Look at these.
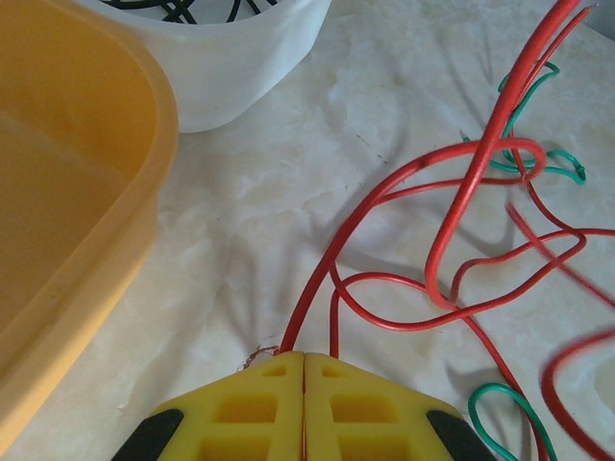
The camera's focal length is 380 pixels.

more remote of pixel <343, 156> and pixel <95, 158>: pixel <343, 156>
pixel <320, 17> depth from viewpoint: 7.7 inches
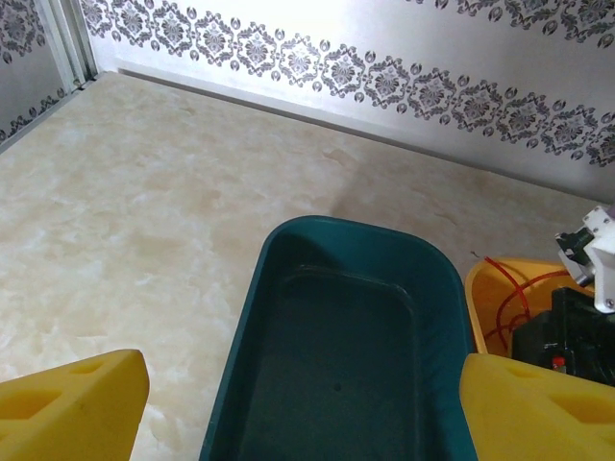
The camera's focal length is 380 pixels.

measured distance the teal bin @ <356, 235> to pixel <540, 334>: 6.2 inches
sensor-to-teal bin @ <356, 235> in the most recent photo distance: 13.1 inches
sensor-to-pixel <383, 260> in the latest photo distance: 13.6 inches
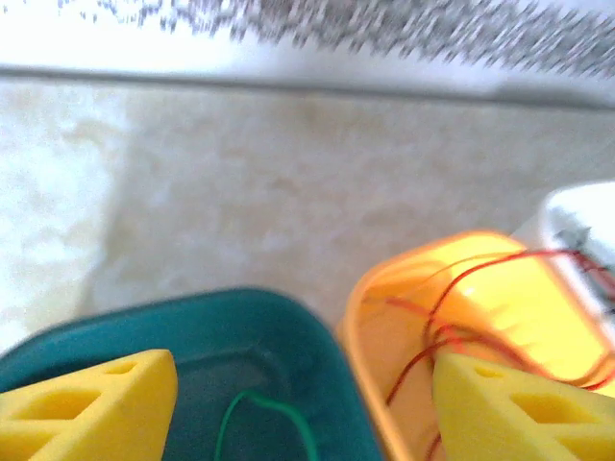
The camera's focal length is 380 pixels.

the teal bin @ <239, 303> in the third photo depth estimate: 7.5 inches
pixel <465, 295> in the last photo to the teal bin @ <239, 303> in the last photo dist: 7.5 inches
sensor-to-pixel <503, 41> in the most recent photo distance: 16.4 inches
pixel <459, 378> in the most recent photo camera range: 3.1 inches
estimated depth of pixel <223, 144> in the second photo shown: 18.8 inches
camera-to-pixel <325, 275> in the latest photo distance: 11.1 inches
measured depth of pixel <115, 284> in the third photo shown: 9.4 inches
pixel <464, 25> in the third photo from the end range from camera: 12.1 inches
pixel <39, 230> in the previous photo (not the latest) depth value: 14.2 inches
